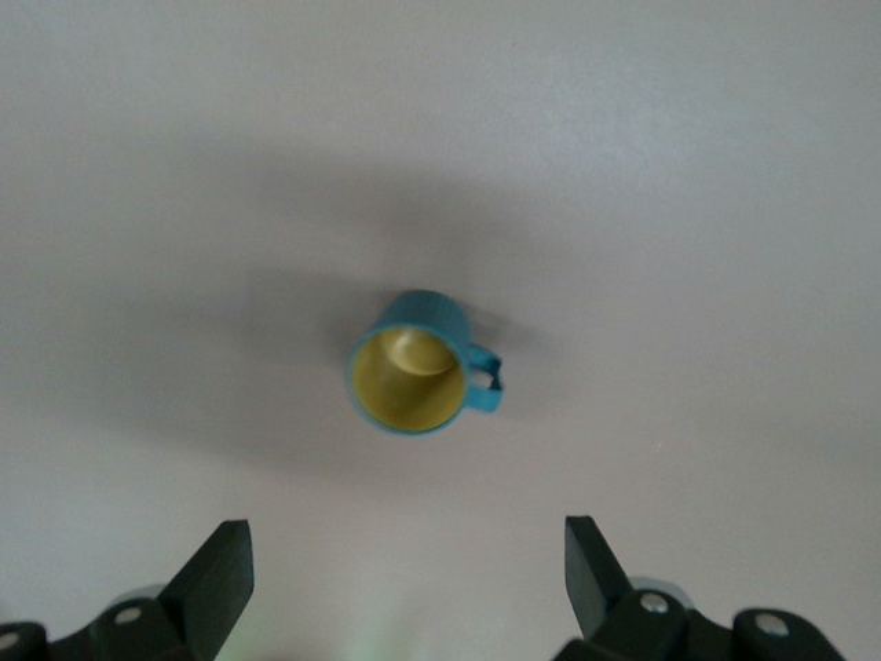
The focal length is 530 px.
* **fingertip-to-cup at <412, 366> distance:** 28.2 centimetres
